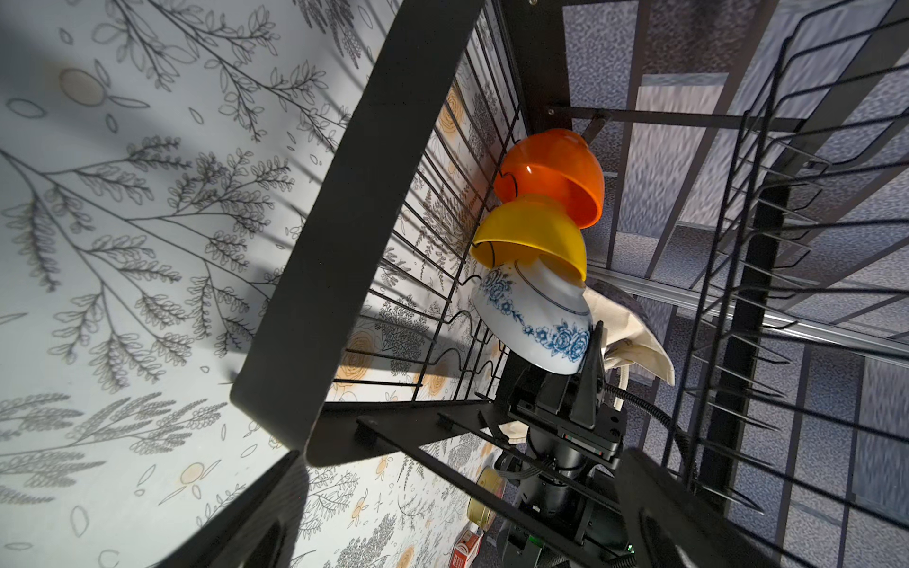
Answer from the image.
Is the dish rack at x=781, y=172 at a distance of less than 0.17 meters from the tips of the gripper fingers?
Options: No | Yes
No
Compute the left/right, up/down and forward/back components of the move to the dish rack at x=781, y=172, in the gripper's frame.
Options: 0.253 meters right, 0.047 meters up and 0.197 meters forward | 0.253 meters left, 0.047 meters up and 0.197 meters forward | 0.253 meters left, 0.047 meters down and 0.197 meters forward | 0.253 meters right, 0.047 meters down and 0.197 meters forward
0.253 meters right, 0.047 meters up and 0.197 meters forward
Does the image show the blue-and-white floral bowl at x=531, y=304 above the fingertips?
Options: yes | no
yes
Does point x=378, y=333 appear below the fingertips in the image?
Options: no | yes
no
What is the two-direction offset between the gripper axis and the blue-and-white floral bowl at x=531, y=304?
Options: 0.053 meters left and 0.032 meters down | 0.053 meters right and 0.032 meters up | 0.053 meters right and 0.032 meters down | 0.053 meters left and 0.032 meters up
0.053 meters right and 0.032 meters down
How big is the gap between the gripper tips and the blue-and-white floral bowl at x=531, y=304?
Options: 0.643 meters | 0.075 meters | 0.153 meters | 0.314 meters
0.153 meters
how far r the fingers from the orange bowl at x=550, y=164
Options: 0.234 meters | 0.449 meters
0.234 meters
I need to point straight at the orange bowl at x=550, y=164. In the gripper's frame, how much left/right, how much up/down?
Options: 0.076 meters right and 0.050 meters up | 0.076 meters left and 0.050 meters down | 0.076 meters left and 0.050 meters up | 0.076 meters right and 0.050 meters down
0.076 meters right and 0.050 meters up
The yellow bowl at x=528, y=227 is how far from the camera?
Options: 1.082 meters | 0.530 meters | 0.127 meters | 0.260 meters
0.260 meters
